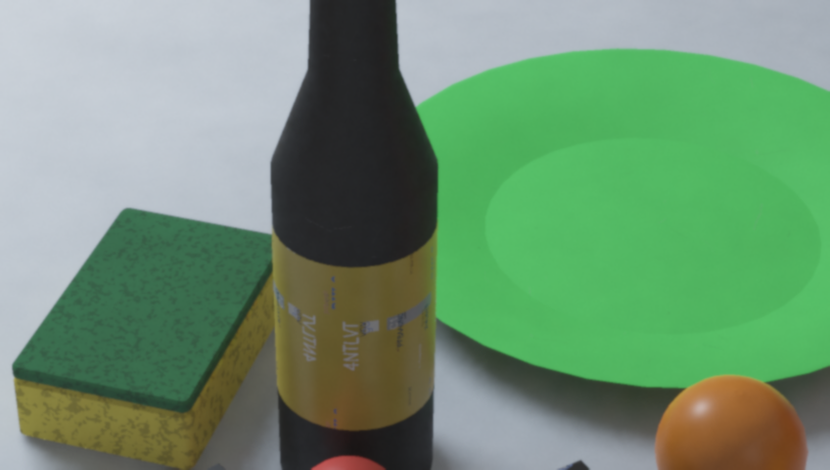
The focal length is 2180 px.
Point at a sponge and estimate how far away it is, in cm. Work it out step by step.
Location: (149, 339)
Edges: (48, 313), (255, 357)
Apparent size = sqrt((255 - 48)^2 + (357 - 313)^2) = 212 px
Actual size ≈ 8.7 cm
Distance = focal length * actual size / apparent size = 2180 * 8.7 / 212 = 89.5 cm
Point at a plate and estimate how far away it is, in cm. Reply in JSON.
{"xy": [636, 215], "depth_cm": 98.2}
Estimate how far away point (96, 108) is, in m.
1.057
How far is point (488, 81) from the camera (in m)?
1.044
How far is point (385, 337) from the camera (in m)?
0.784
